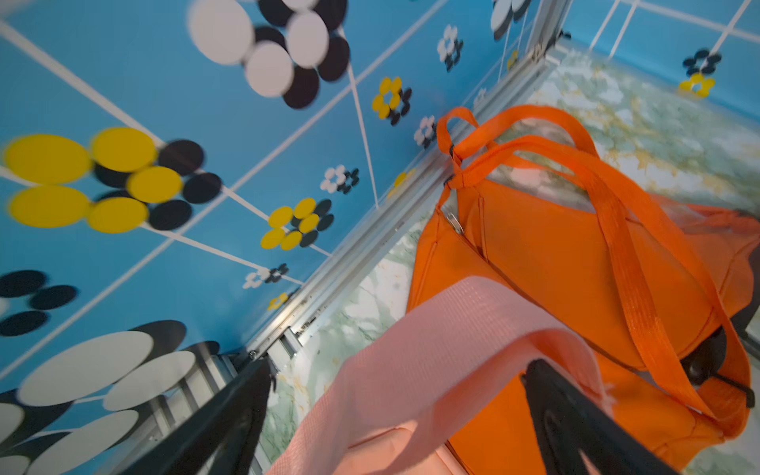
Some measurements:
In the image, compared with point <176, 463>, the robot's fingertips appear higher.
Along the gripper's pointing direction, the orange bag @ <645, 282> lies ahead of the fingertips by 14.7cm.
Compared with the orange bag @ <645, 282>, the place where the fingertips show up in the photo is lower.
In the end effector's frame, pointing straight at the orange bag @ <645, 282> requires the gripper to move down.
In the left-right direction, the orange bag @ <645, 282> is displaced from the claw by 25.0cm right.
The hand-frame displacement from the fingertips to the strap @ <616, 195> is 26.9cm right, 2.9cm down and 23.7cm forward.
